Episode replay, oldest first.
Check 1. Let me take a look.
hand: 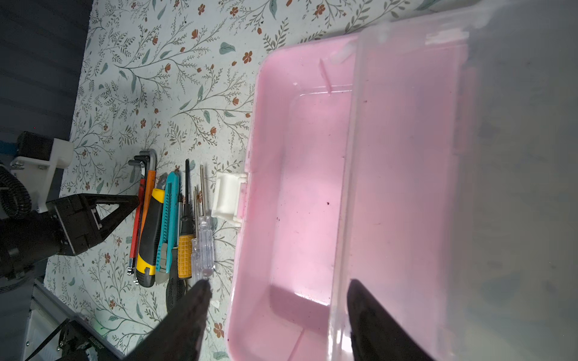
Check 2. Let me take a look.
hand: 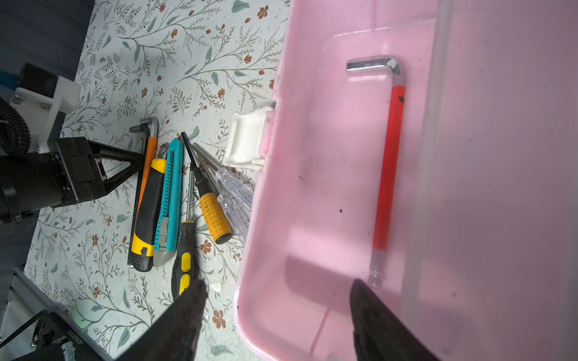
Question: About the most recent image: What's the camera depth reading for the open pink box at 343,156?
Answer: 19 cm

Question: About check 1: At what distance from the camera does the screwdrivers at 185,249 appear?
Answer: 28 cm

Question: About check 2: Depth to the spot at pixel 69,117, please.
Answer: 46 cm

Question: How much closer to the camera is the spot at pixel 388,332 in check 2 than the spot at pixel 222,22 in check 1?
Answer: 25 cm

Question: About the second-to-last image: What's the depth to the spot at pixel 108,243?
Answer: 39 cm

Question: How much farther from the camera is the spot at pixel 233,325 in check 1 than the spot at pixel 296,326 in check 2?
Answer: 3 cm

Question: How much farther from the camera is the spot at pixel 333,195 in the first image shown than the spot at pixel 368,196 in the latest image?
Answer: 4 cm

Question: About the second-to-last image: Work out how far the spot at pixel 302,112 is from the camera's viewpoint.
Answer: 24 cm

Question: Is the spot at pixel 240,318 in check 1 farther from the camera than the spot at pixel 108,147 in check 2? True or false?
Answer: false

